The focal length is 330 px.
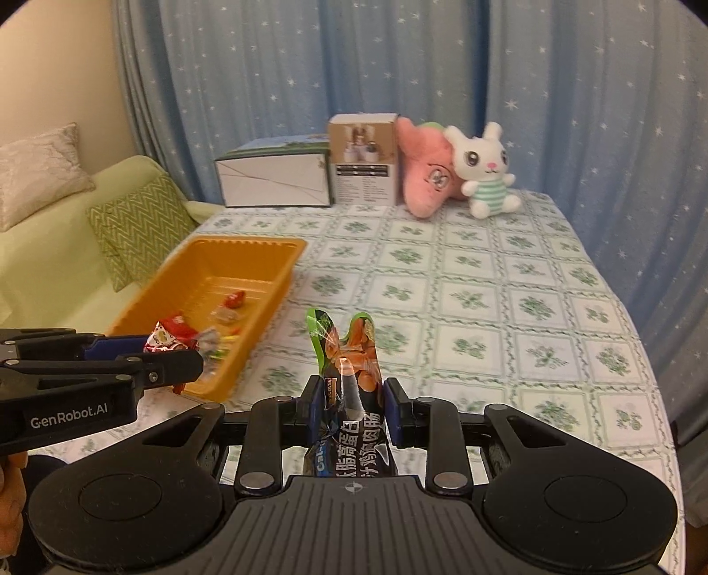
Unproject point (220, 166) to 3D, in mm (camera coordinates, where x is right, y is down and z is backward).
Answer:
(-307, -323, -674)

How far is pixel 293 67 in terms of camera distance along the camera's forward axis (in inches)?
31.77

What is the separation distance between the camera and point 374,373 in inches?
5.51

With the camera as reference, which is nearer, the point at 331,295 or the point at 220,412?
the point at 220,412

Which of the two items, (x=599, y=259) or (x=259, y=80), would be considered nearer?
(x=599, y=259)

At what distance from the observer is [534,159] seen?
26.37 inches

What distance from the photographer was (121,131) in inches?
47.38

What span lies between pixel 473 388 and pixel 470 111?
0.662 meters

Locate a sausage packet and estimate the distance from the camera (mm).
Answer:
[349, 380], 136 mm

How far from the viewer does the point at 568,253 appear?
1.624 feet

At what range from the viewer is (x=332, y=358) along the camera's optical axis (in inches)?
5.83

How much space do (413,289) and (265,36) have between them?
3.123 ft

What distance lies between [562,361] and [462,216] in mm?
372

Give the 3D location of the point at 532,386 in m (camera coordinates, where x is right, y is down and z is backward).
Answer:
(0.199, 0.089, -0.323)

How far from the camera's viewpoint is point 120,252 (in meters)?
1.067

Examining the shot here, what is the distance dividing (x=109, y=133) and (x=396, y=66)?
1.423 meters

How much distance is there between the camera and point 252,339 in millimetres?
378

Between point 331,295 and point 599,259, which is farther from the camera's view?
point 599,259
